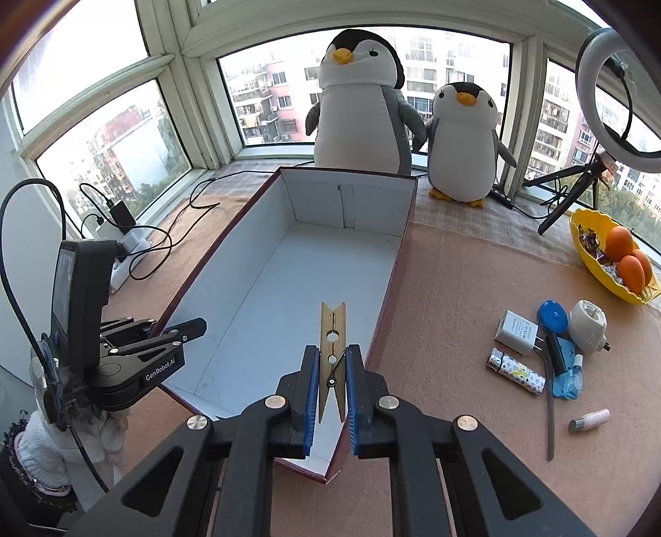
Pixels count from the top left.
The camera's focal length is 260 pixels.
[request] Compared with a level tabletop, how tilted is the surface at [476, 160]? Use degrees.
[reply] approximately 82 deg
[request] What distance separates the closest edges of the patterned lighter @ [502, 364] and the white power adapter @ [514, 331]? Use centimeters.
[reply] approximately 1.2 cm
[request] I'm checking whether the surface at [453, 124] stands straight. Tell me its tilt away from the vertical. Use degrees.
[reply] approximately 6 deg
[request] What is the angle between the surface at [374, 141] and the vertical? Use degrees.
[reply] approximately 12 deg
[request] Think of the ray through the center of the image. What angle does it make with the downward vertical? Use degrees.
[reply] approximately 41 deg
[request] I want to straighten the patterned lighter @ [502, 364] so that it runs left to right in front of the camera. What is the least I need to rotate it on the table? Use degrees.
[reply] approximately 39 deg
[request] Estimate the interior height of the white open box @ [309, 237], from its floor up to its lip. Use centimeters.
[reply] approximately 9.7 cm
